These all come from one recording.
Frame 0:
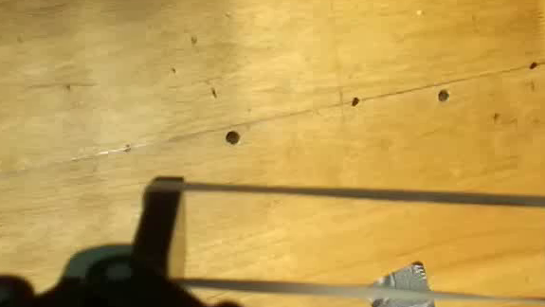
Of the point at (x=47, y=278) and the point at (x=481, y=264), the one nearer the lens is the point at (x=47, y=278).
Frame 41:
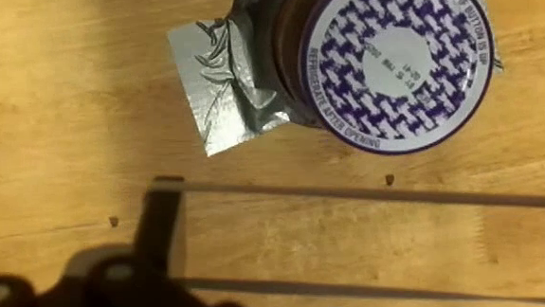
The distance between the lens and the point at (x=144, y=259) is 4.8in.
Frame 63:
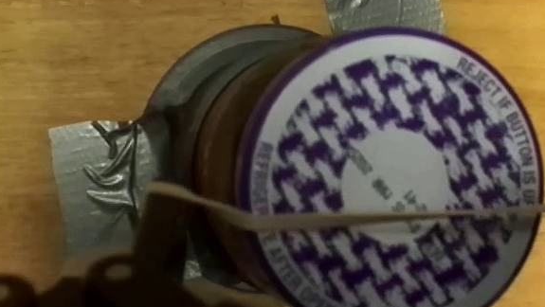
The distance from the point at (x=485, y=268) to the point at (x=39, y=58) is 7.2in.
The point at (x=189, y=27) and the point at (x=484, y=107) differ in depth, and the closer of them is the point at (x=484, y=107).
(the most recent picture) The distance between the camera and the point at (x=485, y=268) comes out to 5.4in.
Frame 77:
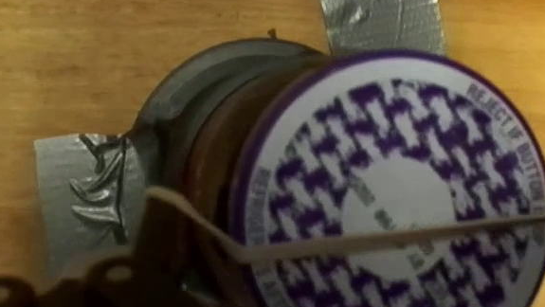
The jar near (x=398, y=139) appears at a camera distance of 4.8in.
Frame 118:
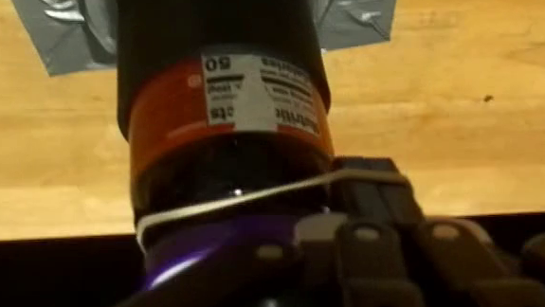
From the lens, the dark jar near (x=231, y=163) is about 8.3in away.
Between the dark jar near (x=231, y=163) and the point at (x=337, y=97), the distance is 7.0in.
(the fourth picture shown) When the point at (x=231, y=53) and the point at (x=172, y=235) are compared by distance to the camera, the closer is the point at (x=172, y=235).
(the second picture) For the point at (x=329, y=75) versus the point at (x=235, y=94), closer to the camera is the point at (x=329, y=75).
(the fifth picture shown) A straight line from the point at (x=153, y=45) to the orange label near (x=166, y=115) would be 1.2in long.
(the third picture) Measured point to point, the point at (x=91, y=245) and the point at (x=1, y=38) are 3.3in apart.
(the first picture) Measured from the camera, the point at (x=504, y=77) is 20.4in away.
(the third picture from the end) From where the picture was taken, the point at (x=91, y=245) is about 10.2in away.
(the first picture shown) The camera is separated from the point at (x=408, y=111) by 19.6in.
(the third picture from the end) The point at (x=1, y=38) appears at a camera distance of 9.9in.
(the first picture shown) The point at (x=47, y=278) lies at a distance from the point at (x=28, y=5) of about 6.8in.
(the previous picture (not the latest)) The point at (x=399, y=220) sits 4.8in from the camera.
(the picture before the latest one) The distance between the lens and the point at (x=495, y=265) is 5.1in.
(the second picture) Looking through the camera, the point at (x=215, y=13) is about 13.8in away.
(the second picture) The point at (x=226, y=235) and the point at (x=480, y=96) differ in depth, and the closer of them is the point at (x=480, y=96).
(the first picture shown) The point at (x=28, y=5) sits 15.7in from the camera.
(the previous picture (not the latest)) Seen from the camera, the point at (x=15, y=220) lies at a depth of 9.7in.
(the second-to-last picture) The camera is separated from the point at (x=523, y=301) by 5.2in.
